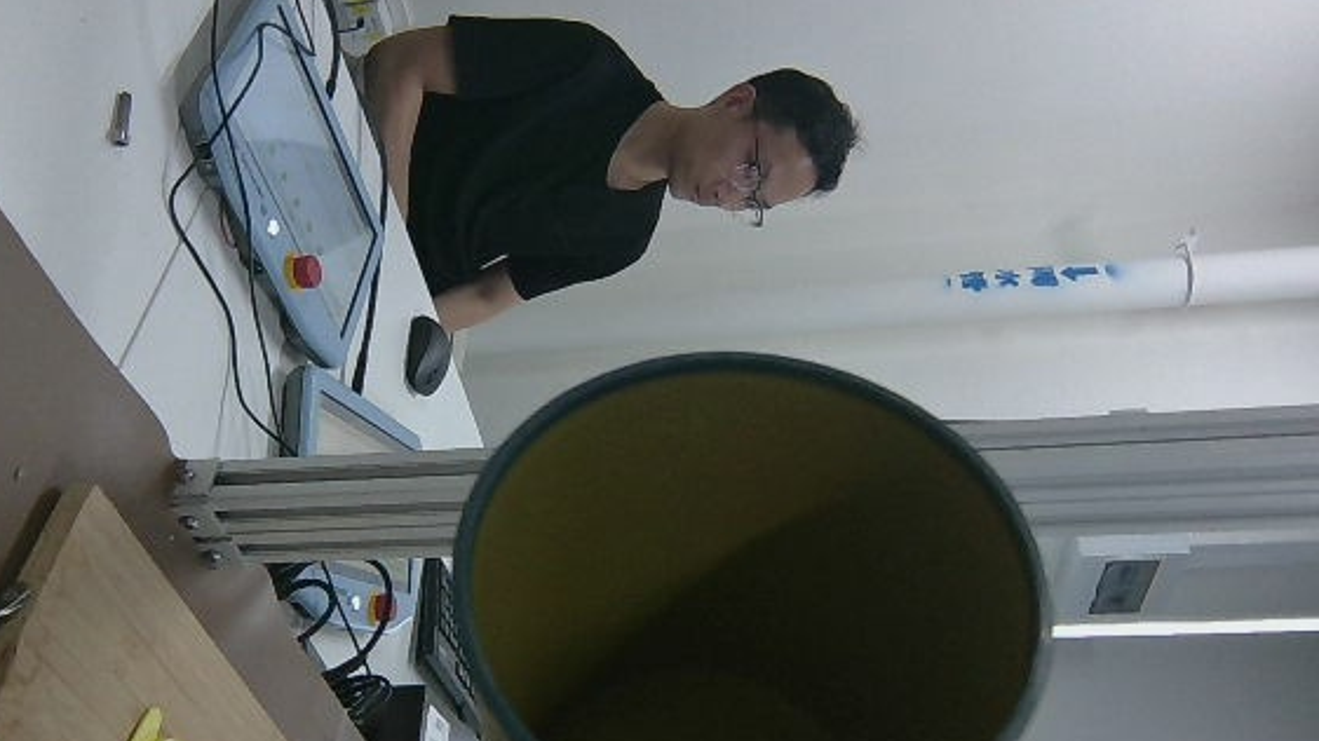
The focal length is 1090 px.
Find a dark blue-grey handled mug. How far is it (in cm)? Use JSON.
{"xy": [846, 542], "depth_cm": 16.9}
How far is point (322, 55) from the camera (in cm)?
108.8
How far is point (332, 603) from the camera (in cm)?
92.2
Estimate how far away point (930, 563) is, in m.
0.157
